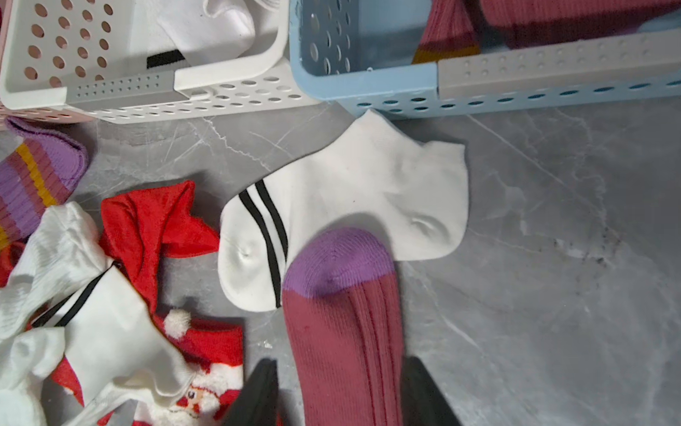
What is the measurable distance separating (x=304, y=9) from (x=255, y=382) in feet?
0.490

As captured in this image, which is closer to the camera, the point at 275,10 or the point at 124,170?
the point at 275,10

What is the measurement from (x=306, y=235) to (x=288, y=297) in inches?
1.53

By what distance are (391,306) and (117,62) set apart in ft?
0.959

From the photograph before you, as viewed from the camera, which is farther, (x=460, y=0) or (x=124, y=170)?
(x=124, y=170)

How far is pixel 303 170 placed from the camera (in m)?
0.238

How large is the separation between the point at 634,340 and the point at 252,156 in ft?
0.799

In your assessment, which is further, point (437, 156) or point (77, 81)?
point (77, 81)

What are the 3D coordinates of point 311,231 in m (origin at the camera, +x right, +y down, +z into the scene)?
(-0.019, 0.010, 0.234)

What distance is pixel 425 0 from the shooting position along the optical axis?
0.223 meters

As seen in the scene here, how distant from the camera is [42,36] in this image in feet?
0.767

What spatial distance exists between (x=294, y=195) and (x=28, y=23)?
0.216m

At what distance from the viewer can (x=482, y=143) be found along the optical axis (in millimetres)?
211

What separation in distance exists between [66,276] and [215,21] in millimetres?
212

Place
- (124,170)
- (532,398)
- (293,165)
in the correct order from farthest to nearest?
(124,170) > (293,165) > (532,398)

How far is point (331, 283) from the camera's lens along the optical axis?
8.55 inches

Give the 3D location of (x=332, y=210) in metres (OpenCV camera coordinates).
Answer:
(-0.005, -0.003, 0.232)

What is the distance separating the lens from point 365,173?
222mm

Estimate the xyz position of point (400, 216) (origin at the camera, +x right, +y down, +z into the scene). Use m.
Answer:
(0.037, 0.001, 0.218)

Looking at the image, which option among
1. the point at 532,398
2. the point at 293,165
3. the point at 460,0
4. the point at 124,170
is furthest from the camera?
the point at 124,170

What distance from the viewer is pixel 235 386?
24.0 centimetres

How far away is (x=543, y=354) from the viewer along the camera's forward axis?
196 mm

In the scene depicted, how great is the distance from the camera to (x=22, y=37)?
8.67 inches
